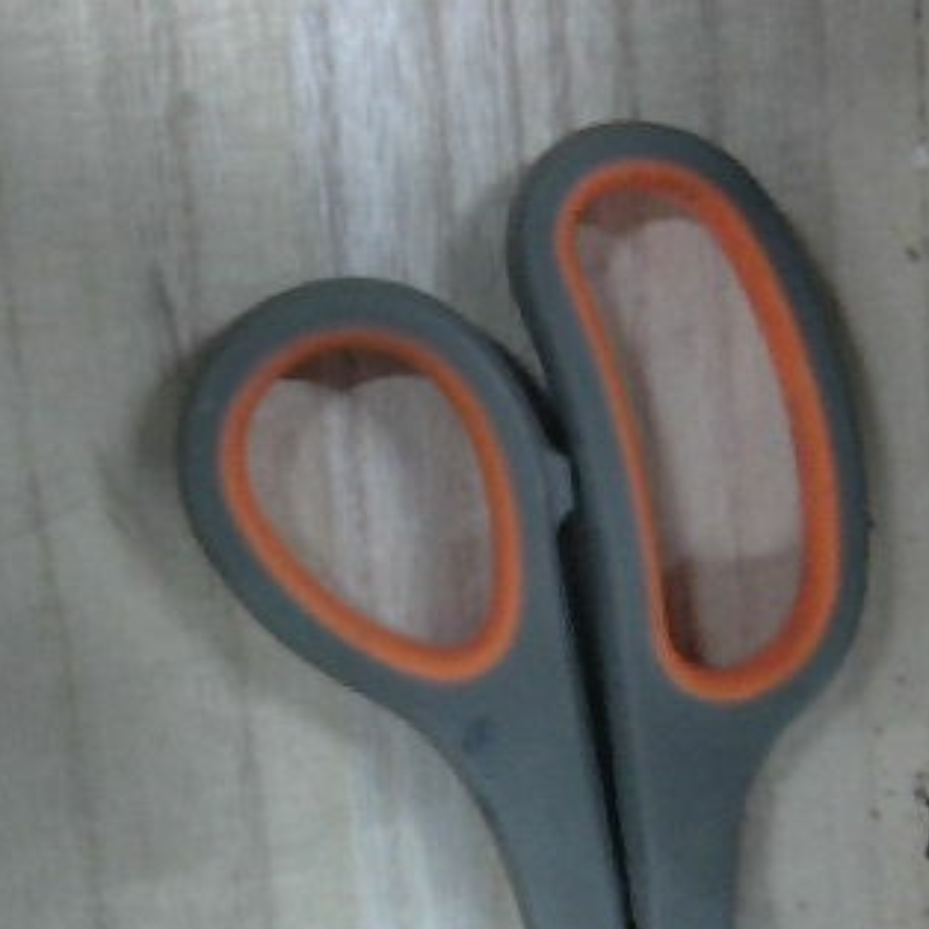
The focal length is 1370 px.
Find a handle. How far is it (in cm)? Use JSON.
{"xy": [690, 723], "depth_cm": 16.2}
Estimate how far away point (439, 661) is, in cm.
15.8
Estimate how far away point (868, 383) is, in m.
0.168
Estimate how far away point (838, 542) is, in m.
0.165
